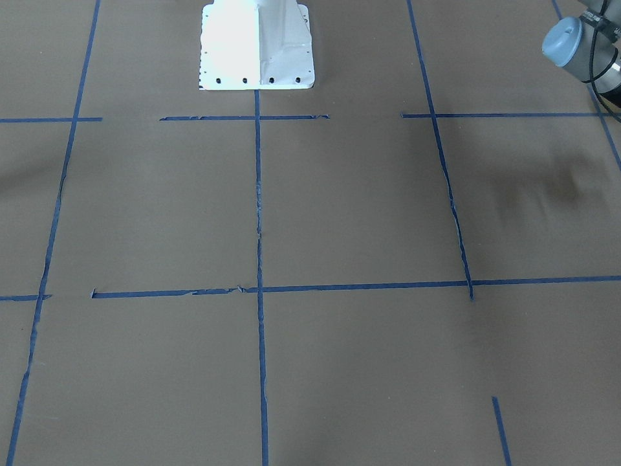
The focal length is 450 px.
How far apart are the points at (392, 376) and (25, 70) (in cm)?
103.1
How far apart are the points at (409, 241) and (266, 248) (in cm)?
28.4
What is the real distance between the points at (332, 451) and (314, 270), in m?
0.314
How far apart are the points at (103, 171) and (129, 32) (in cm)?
39.4
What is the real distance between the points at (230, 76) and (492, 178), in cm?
62.6
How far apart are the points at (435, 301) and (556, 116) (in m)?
0.558
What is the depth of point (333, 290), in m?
0.838
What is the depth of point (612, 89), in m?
0.833
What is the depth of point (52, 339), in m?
0.782
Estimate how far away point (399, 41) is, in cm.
111.7
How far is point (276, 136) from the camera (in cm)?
97.8
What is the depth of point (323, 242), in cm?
87.9
